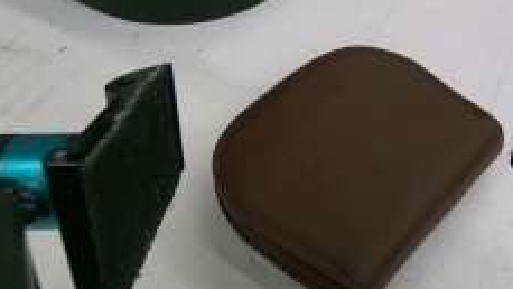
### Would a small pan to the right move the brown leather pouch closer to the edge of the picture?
no

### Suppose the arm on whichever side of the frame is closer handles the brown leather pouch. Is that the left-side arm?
no

